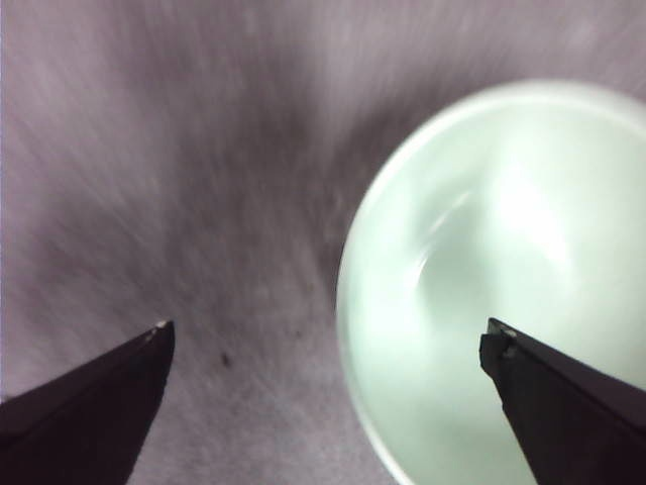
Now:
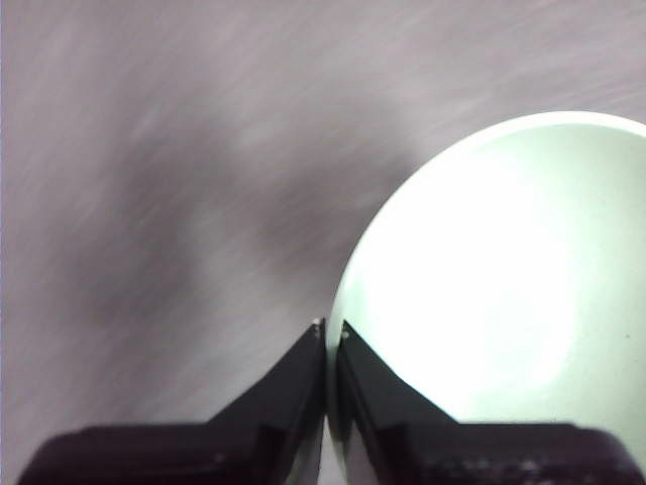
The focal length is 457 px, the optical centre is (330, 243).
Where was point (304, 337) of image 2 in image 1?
on the gripper
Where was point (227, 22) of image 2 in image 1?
out of view
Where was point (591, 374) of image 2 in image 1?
out of view
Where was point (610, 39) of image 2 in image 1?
out of view
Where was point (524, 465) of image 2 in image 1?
on the gripper
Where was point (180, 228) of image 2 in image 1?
[298, 50]
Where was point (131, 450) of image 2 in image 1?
on the gripper
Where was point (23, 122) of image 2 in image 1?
out of view
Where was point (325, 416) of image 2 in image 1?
on the gripper
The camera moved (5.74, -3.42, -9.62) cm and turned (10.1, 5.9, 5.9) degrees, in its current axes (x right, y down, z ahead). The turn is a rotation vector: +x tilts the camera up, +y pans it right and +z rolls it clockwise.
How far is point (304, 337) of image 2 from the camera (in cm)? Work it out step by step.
In image 1: it moves with the camera, so can't triangulate
Depth by eye: about 11.7 cm
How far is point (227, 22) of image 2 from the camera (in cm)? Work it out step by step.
In image 1: out of view, so can't triangulate
Depth by eye: about 34.9 cm
